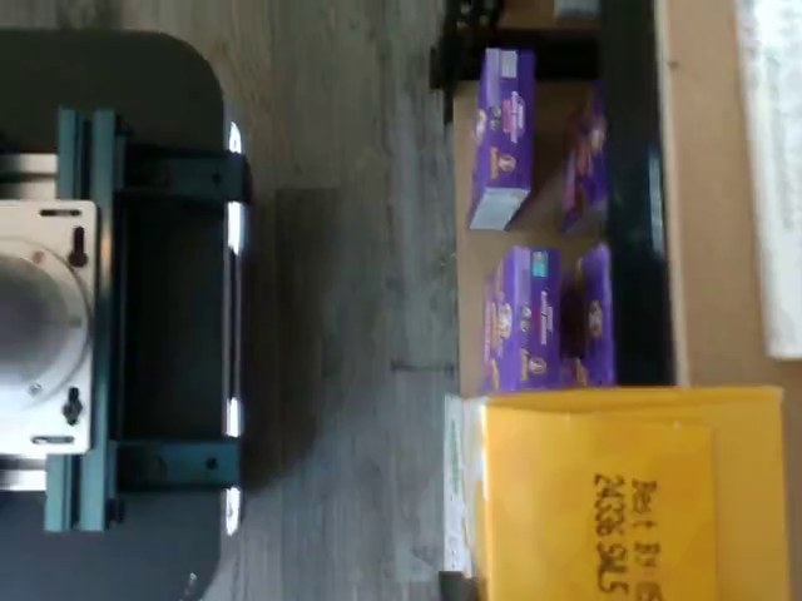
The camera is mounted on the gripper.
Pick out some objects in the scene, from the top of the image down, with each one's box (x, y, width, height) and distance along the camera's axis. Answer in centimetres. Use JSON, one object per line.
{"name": "purple box", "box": [469, 49, 66, 181], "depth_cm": 74.1}
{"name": "purple box", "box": [563, 83, 46, 149], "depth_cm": 82.4}
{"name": "purple box", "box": [560, 244, 57, 143], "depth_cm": 79.2}
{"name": "purple box", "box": [484, 247, 76, 145], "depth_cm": 72.8}

